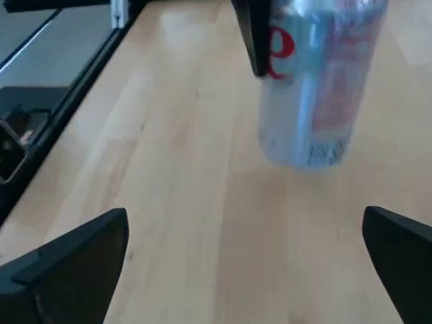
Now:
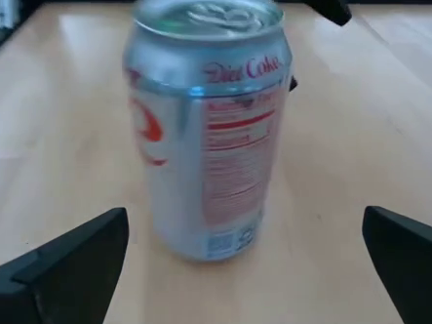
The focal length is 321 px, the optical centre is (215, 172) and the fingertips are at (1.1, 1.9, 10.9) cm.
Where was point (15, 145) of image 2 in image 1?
[132, 129]
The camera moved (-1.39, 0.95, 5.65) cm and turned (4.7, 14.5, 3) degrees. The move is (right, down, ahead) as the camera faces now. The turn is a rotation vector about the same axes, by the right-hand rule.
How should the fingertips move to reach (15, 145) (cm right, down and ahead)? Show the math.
In image 1: (132, 129)
Lens distortion: small, but the point shifts too little to triangulate reliably
Depth by eye ≈ 25.1 cm
Right of the camera ≈ -15.8 cm
Down from the camera ≈ -2.1 cm
From the fingertips = (right, down, depth) - fingertips = (-15.8, -2.1, 25.1) - (1.1, 1.9, 10.9) = (-16.9, -4.0, 14.2) cm
Between the fingers? no
